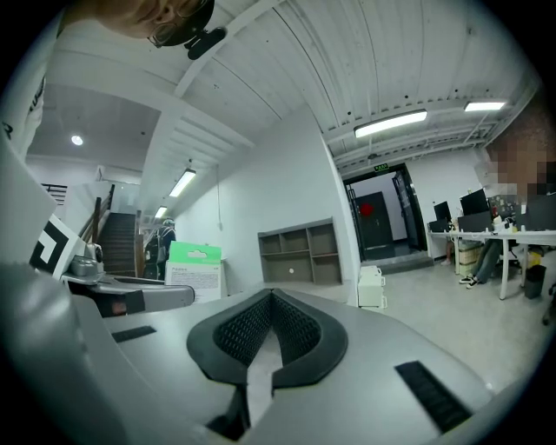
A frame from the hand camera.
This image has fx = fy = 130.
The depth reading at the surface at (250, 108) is 1.3m.
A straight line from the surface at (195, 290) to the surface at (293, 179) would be 1.4m long.
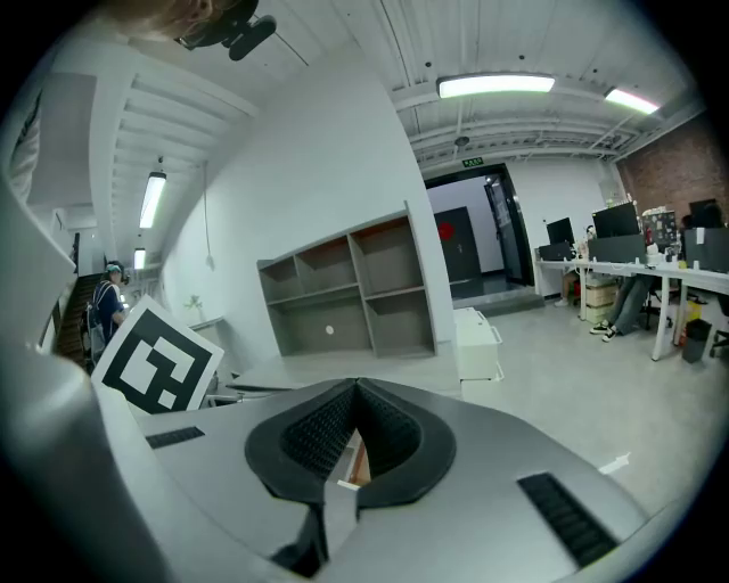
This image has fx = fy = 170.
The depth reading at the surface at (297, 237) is 0.9m.
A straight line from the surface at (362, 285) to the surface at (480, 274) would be 4.6m long.
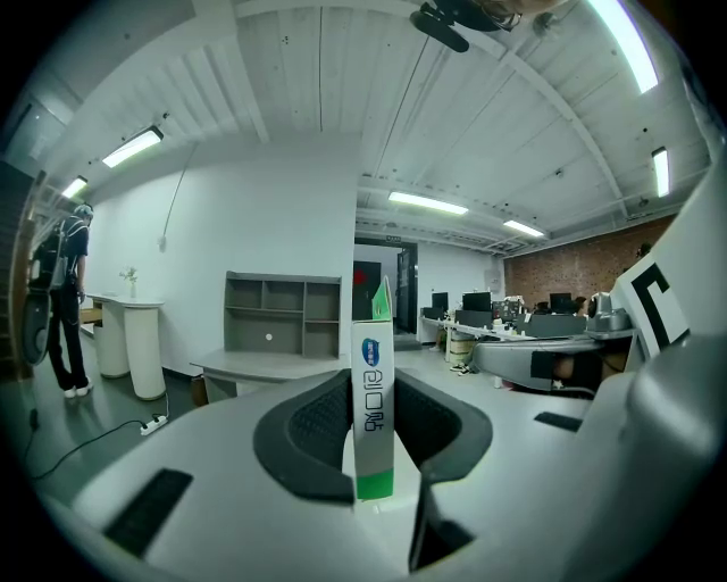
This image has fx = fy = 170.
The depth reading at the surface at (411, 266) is 4.2m.
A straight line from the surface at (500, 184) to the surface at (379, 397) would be 3.1m long.
